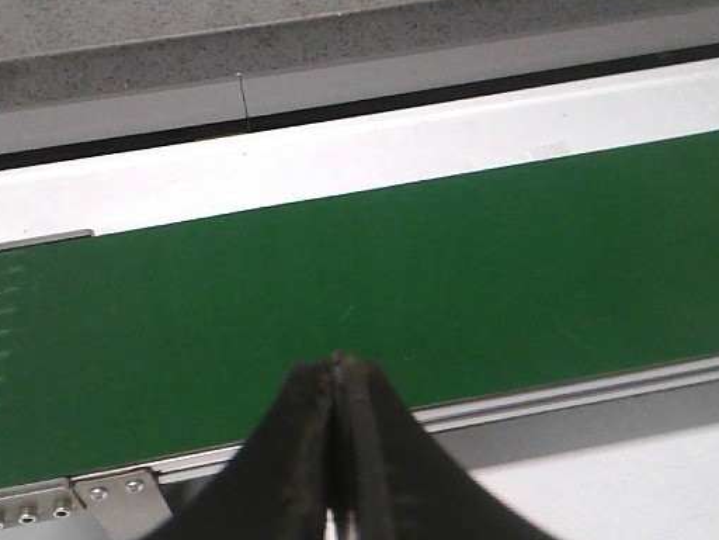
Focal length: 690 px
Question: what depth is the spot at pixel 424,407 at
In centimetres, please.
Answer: The spot at pixel 424,407 sits about 31.6 cm away.

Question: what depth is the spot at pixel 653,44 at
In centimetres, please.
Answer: The spot at pixel 653,44 sits about 59.3 cm away.

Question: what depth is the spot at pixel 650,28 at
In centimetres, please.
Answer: The spot at pixel 650,28 sits about 57.6 cm away.

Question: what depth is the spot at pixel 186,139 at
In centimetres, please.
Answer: The spot at pixel 186,139 sits about 56.8 cm away.

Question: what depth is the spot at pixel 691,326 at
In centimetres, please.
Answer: The spot at pixel 691,326 sits about 34.0 cm away.

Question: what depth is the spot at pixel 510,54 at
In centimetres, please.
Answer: The spot at pixel 510,54 sits about 56.7 cm away.

